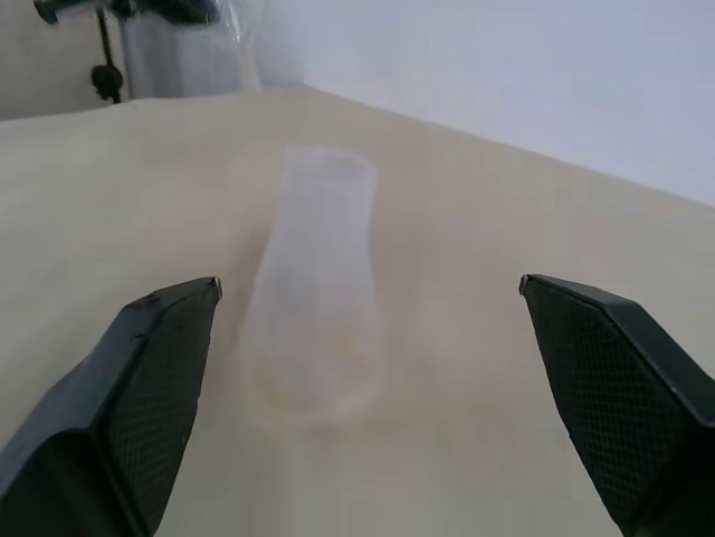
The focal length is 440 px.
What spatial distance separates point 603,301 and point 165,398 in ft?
0.245

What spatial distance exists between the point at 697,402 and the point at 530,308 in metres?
0.045

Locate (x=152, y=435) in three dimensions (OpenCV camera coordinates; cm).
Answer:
(-3.0, 2.5, 6.7)

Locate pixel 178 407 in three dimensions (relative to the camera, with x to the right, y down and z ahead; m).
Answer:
(-0.030, 0.024, 0.076)

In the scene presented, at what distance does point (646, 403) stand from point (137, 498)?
74mm

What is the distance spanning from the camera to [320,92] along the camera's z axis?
827mm

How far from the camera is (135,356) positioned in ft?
0.206

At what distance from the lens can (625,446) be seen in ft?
0.218

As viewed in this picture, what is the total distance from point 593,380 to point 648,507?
0.062 feet

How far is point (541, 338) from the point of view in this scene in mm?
95

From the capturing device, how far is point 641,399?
63 mm

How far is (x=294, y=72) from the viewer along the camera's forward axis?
0.834m

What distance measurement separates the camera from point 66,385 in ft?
0.194

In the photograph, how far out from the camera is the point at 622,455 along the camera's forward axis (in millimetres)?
67

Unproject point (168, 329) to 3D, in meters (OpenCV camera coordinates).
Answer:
(-0.030, 0.010, 0.073)

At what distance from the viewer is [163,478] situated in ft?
0.232

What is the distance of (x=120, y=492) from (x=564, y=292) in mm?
80
